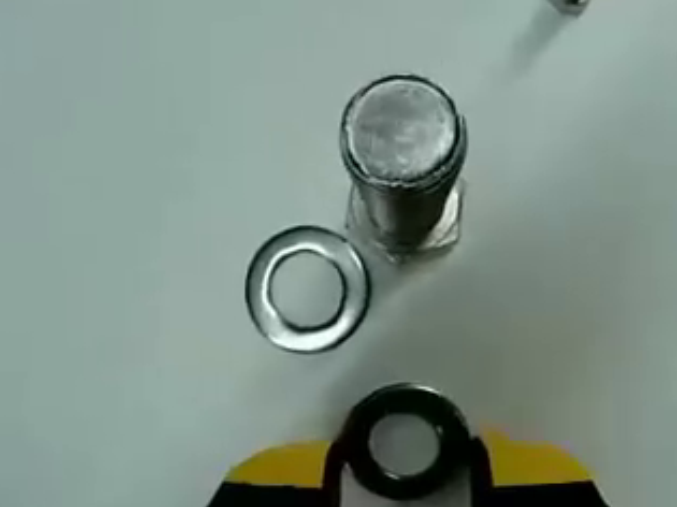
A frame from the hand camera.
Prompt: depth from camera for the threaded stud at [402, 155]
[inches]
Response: Approximately 2.5 in.

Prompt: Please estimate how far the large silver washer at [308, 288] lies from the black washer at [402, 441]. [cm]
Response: I get 5.3 cm.

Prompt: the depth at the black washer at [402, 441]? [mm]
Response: 126 mm from the camera.

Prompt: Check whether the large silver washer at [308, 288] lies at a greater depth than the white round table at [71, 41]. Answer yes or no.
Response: No.

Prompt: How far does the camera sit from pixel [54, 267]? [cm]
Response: Approximately 14.9 cm.

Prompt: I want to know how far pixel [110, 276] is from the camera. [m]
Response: Roughly 0.144 m from the viewpoint.

